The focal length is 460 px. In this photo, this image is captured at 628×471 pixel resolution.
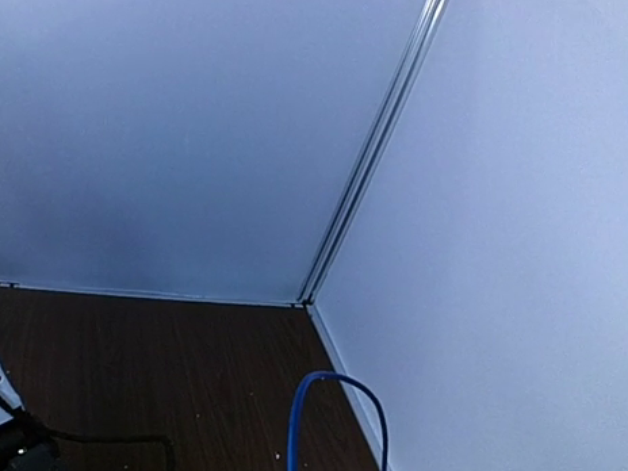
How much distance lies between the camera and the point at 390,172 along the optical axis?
0.860m

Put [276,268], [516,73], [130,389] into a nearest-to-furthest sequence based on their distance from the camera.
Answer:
[516,73]
[130,389]
[276,268]

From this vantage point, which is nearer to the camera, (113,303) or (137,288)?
(113,303)

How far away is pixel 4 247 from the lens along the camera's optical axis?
0.746 meters

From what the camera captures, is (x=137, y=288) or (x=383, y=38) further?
(x=137, y=288)

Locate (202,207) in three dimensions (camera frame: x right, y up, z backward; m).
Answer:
(-0.212, 0.054, -0.858)

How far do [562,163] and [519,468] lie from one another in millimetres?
401

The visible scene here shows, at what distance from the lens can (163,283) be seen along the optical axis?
92.5cm

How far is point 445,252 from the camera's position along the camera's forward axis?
709 millimetres

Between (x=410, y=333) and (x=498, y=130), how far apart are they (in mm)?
360

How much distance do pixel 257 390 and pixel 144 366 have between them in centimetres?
20.2

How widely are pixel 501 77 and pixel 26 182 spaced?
2.631 feet

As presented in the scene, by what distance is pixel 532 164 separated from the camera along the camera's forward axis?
1.878 ft

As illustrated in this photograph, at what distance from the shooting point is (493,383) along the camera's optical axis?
0.585 metres

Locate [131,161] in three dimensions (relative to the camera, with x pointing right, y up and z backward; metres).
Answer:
(-0.316, 0.132, -0.754)

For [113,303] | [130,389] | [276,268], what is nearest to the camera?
[130,389]

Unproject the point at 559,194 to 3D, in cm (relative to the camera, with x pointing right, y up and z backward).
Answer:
(31.4, 5.6, -53.1)

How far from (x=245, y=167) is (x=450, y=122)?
37.4 cm

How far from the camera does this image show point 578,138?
508 millimetres

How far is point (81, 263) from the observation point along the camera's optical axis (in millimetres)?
831

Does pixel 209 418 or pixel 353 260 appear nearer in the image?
pixel 209 418

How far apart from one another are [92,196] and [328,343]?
1.814ft

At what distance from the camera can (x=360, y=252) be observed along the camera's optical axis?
0.918 meters
